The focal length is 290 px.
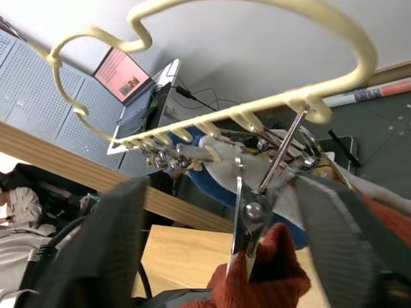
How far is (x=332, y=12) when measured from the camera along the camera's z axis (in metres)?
0.096

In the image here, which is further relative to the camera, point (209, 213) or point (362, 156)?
point (362, 156)

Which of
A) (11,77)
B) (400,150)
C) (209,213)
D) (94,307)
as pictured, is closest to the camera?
(94,307)

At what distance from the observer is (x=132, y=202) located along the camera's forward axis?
0.089m

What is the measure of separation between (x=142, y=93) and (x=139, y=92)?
22mm

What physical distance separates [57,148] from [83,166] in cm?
5.6

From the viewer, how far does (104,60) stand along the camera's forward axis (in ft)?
4.430

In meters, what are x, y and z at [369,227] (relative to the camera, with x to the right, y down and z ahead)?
(0.039, 0.017, 0.071)

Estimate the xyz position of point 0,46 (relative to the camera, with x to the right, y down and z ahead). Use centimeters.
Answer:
(-107.5, -56.6, 147.0)

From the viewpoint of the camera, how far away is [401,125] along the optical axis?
40.51 inches

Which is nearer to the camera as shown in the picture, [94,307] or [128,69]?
[94,307]

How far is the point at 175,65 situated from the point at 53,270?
3.951ft

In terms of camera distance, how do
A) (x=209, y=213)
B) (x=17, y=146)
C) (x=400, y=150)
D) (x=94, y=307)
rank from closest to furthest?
(x=94, y=307) → (x=17, y=146) → (x=209, y=213) → (x=400, y=150)

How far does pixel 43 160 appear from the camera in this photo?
509mm

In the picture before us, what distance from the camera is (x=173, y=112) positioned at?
44.90 inches

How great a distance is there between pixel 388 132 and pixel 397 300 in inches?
46.02

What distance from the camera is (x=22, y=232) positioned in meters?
0.868

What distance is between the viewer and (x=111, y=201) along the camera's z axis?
0.272 feet

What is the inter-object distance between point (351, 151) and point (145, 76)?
35.07 inches

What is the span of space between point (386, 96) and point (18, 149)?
3.943 feet

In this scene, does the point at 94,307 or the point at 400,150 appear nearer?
the point at 94,307

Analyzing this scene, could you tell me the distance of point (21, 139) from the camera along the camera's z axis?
1.594ft

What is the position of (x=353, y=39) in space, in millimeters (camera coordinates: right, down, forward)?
(49, -38, 99)
